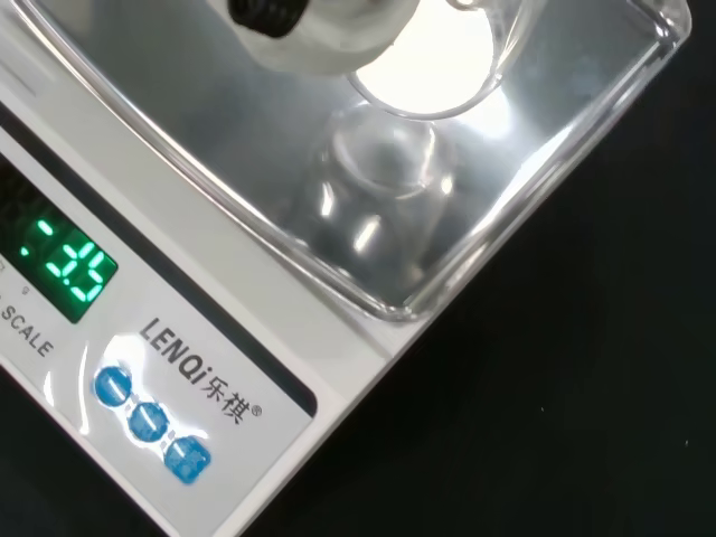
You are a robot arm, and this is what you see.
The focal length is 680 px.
What's the camera's distance to the surface at x=1, y=429 (inches)?
=> I'd say 9.8 in.
Is the distance from the camera to the surface at x=574, y=181 smaller than the distance from the camera to the pan at x=200, y=122? Return a boolean.
=> False
Distance between the pan at x=200, y=122 and the surface at x=264, y=286 please
I need it in inches.
=> About 2.1 in apart.
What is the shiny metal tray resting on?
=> A white digital scale
So how far away from us is the surface at x=300, y=496 in this picture (inches)?
=> Maybe 9.9 in.
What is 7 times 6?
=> 42
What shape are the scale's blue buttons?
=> Roughly round
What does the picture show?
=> A white LENQi digital scale with a green display and a shiny metal tray sits on a black surface, with part of a pale object with a black tip at the top.
